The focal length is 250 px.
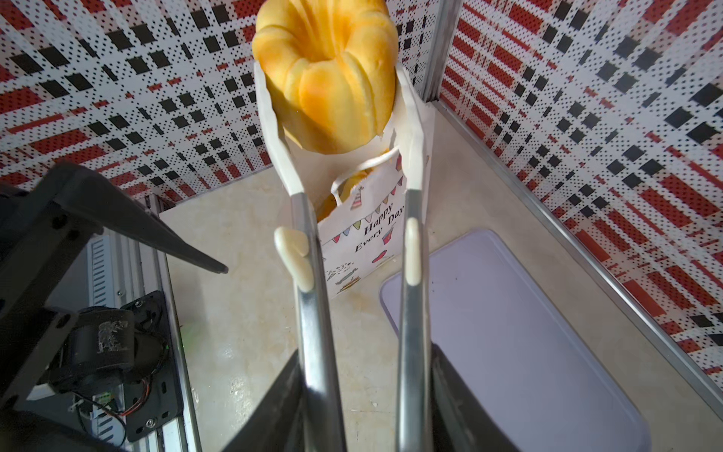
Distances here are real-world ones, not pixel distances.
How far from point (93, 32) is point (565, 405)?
2.750 feet

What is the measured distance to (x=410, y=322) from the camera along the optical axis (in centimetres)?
8.5

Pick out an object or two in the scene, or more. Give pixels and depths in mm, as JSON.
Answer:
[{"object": "bun", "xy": [324, 78], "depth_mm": 123}]

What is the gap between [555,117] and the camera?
0.490 metres

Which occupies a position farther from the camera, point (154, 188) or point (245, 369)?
point (154, 188)

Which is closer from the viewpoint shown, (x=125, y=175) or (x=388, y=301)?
(x=388, y=301)

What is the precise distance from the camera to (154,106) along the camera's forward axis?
0.434 meters

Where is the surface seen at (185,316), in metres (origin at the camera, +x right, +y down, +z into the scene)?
(-0.314, 0.156, 0.445)

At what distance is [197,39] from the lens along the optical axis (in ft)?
1.299

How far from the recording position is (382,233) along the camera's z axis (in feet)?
1.213

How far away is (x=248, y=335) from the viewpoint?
0.432 m

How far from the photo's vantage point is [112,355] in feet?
0.994

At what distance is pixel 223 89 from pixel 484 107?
1.896ft

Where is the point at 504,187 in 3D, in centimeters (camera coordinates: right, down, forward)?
(32.0, -7.5, 58.0)

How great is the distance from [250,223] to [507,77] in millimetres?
613

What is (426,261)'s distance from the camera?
94mm

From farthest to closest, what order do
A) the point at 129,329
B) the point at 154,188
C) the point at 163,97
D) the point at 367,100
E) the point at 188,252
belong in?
the point at 154,188
the point at 163,97
the point at 129,329
the point at 188,252
the point at 367,100

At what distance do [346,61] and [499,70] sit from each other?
0.563m
